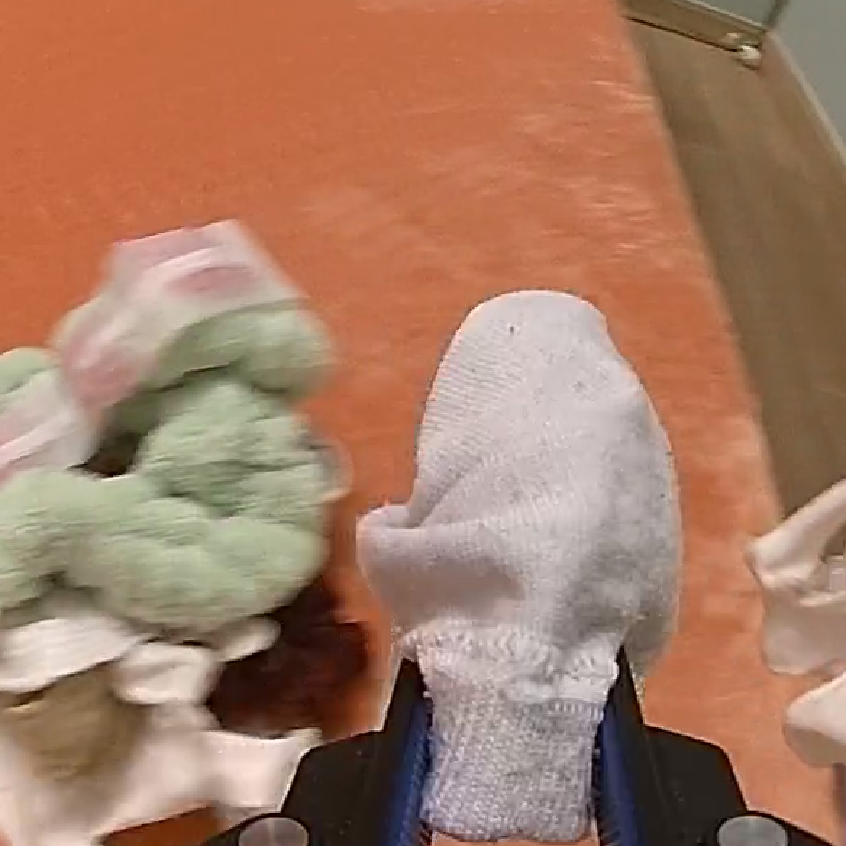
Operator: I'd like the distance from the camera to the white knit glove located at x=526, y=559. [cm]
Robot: In this image, the depth of the white knit glove located at x=526, y=559 is roughly 9.6 centimetres.
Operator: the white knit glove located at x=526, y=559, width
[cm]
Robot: Edge to edge, the white knit glove located at x=526, y=559 spans 3.9 centimetres.
